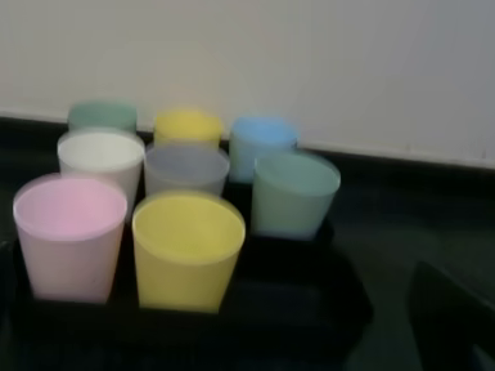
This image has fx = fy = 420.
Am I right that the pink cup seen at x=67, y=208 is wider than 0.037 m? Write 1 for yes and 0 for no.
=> 1
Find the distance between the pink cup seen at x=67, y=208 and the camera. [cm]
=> approximately 30.9 cm
